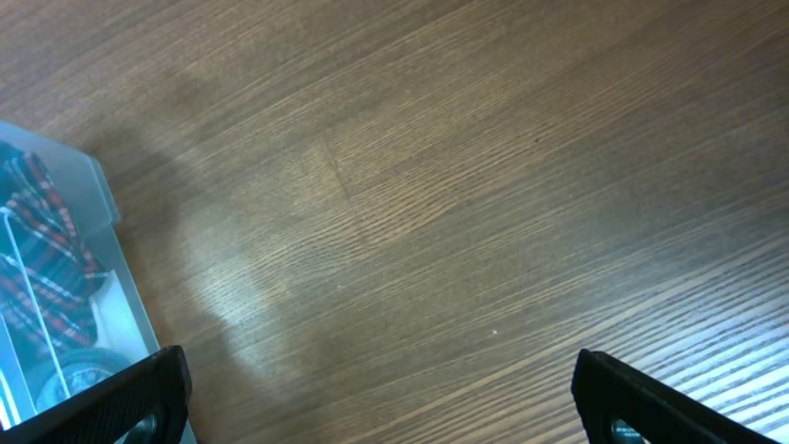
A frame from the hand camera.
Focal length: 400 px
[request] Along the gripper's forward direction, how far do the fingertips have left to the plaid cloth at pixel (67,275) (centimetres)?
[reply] The plaid cloth at pixel (67,275): 16.4 centimetres.
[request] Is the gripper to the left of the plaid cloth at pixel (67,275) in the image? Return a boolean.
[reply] false
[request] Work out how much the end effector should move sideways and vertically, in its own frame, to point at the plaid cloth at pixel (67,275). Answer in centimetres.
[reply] It's 22.9 centimetres left and 8.0 centimetres down in the gripper's frame.
